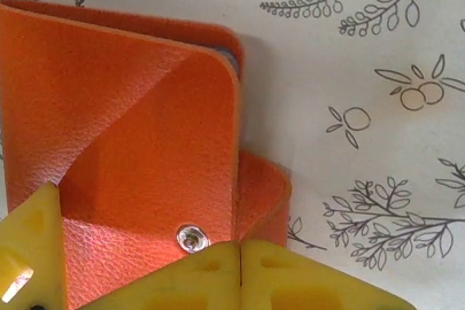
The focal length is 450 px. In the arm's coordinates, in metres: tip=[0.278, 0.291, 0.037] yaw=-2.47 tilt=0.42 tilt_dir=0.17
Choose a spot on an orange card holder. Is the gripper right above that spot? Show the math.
Orange card holder: at (119, 103)
Spot straight below the gripper: (263, 224)
Gap right in the image ≈ -0.033 m
Gap up in the image ≈ 0.030 m
Image right, in the arm's axes = (cos(yaw), sin(yaw)) = (cos(-2.47), sin(-2.47)) = (-0.783, -0.622)
Image up, in the arm's axes = (-sin(yaw), cos(yaw)) = (0.622, -0.783)
Move = gap right · image right + gap up · image up = -0.033 · (-0.783, -0.622) + 0.030 · (0.622, -0.783) = (0.044, -0.003) m
Target = tip + move = (0.278, 0.291) + (0.044, -0.003) = (0.322, 0.288) m
Distance to move = √(0.044² + (-0.003)²) = 0.044 m
Lined up (within 0.02 m)? 0.044 ≥ 0.02, so no
